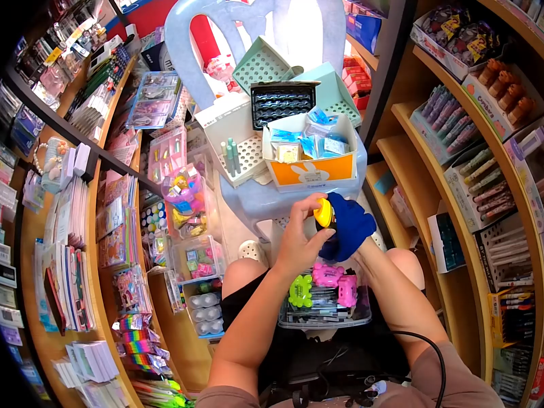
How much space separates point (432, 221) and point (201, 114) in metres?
0.67

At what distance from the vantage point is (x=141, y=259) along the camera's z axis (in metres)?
0.59

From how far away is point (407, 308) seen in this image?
25.0 centimetres

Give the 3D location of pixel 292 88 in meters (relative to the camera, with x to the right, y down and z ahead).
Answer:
(0.042, -0.267, 0.431)

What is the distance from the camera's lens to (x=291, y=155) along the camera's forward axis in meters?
0.41

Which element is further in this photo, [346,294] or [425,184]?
[425,184]

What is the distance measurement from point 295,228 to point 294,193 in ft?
0.55

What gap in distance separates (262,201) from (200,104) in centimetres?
30.8

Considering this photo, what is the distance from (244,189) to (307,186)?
0.15 metres

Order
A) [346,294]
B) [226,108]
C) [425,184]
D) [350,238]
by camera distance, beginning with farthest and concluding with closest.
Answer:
[425,184]
[226,108]
[346,294]
[350,238]

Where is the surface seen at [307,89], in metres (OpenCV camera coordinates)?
(0.078, -0.271, 0.434)

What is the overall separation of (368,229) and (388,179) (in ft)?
1.90

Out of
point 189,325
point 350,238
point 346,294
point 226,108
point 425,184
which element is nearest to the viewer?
point 350,238

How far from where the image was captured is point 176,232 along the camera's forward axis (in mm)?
854

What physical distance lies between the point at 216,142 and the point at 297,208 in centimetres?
26.5

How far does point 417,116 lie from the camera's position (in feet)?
1.29

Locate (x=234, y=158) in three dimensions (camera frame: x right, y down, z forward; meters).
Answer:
(-0.079, -0.096, 0.428)

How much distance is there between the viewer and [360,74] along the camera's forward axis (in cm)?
62.0

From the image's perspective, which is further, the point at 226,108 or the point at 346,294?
the point at 226,108

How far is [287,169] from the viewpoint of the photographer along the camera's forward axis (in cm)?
37.9

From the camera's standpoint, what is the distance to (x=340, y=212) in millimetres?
315

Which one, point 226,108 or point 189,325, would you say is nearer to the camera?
point 226,108

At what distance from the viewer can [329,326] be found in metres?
0.35
